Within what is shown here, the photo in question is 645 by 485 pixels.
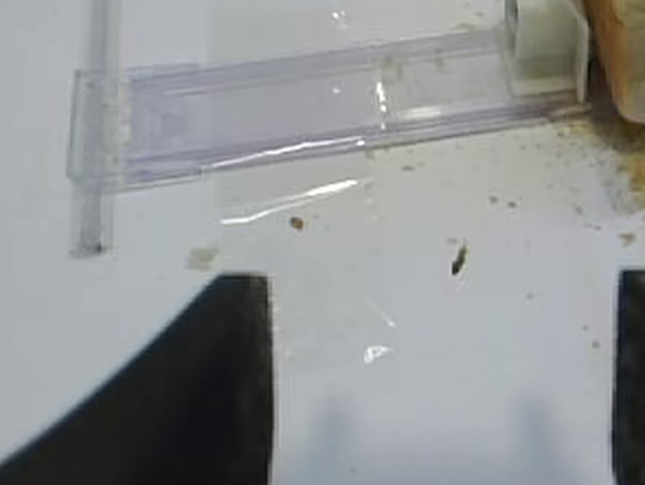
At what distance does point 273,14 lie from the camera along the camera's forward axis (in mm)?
348

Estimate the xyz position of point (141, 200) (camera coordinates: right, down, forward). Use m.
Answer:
(-0.053, -0.013, 0.324)

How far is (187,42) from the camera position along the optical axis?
13.65 inches

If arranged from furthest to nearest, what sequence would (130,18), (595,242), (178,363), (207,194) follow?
(130,18)
(207,194)
(595,242)
(178,363)

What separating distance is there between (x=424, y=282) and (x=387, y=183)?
3.3 centimetres

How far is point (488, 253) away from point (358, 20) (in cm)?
9.2

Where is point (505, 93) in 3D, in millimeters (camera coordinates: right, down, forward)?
(56, -45, 322)

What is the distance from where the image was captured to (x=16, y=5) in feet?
1.191

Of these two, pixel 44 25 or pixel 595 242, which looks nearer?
pixel 595 242

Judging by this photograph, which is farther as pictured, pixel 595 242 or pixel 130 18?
pixel 130 18

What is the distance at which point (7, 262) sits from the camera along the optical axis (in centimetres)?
32.1

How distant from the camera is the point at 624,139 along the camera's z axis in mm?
309

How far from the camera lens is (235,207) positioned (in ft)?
1.044

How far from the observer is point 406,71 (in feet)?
1.085

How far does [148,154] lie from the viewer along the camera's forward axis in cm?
33.0

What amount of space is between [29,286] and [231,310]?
0.725ft

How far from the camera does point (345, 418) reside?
0.287 metres

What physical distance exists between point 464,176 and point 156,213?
9.0 cm

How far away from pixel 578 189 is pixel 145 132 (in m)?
0.132

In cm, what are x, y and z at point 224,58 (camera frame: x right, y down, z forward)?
(-3.1, -5.8, 34.2)

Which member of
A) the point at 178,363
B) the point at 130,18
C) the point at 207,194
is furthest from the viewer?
the point at 130,18

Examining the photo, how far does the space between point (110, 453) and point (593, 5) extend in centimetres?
22.1
